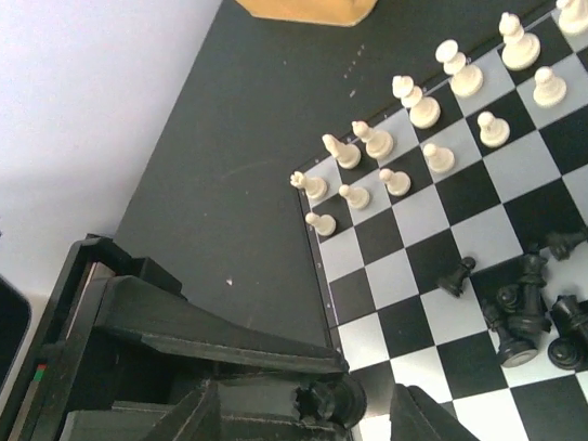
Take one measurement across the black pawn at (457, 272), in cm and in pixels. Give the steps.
Actual span: about 2.3 cm
Edge pixels: (447, 290), (468, 257)
Span in the image = sqrt((468 - 447)^2 + (290 - 257)^2) = 39 px
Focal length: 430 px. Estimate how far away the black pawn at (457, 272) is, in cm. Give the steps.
Depth = focal length * actual span / span in the image = 430 * 2.3 / 39 = 25.4 cm
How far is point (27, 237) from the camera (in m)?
0.594
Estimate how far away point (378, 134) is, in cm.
29.1
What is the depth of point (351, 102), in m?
0.347
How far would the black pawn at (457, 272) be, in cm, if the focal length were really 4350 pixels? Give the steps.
Depth = focal length * actual span / span in the image = 4350 * 2.3 / 39 = 256.5 cm
